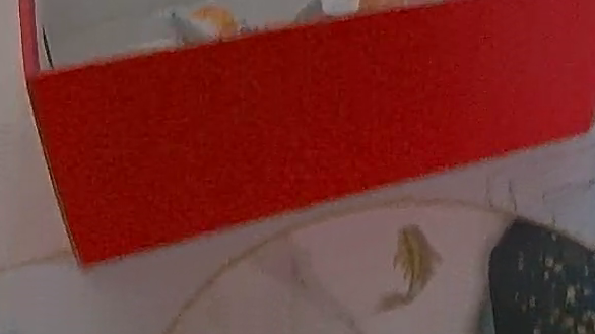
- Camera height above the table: 26.6 centimetres.
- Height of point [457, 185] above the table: 0.0 centimetres.
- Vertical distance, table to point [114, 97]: 9.4 centimetres.
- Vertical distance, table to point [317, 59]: 9.2 centimetres.
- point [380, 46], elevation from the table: 9.2 centimetres.
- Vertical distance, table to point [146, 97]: 9.1 centimetres.
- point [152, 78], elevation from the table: 9.9 centimetres.
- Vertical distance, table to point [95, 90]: 9.8 centimetres.
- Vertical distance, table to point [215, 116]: 7.3 centimetres.
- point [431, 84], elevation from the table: 6.4 centimetres.
